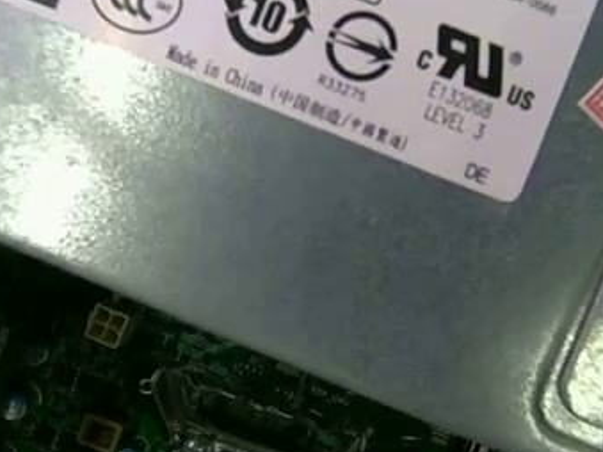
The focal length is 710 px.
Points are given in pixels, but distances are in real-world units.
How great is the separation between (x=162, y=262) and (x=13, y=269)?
165mm

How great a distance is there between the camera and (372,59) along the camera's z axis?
0.190 feet

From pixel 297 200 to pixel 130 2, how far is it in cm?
2.2

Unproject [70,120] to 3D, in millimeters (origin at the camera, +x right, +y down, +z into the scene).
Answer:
(-19, -9, 60)

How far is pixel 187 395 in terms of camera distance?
0.206 meters

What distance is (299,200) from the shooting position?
59mm

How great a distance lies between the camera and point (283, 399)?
20.5cm

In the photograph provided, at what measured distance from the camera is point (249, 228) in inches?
2.34

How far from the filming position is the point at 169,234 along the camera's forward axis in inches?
2.36

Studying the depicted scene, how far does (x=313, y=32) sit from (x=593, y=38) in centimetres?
2.3

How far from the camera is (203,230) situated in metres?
0.060

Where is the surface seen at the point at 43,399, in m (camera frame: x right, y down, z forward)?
(-0.074, 0.050, 0.210)

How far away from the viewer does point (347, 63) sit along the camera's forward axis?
0.058m

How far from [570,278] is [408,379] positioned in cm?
1.6

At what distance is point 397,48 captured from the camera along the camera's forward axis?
2.27 inches

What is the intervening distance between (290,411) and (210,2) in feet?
0.533

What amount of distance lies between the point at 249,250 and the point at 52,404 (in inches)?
6.76

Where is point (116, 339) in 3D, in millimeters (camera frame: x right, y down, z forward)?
(-53, 32, 206)
